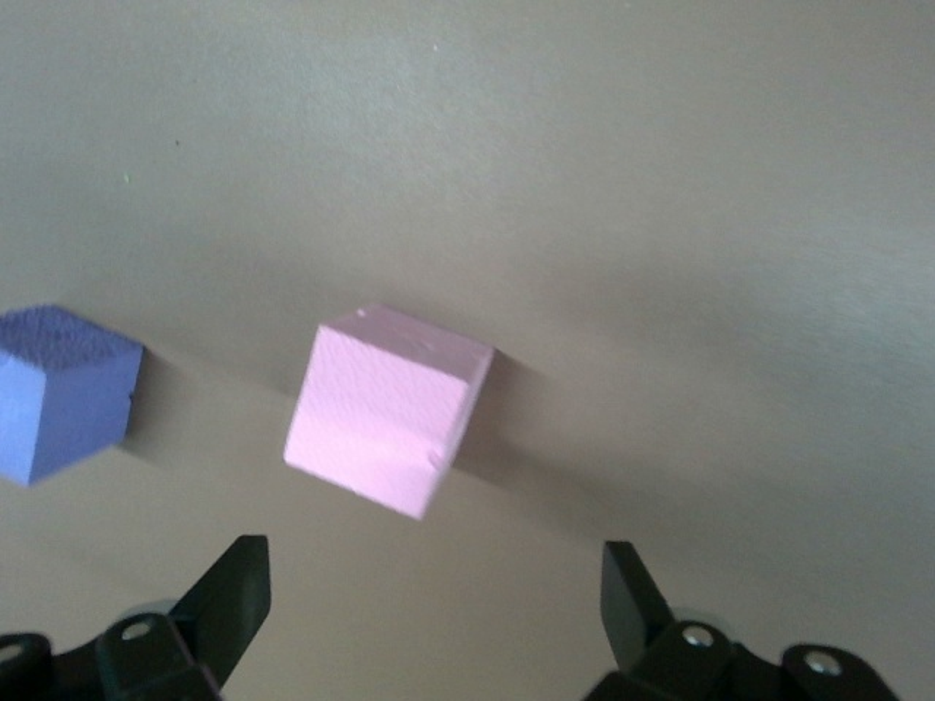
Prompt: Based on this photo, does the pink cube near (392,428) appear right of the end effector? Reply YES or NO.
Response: NO

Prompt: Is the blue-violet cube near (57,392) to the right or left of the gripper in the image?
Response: left

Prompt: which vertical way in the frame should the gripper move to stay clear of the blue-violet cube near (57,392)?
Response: down

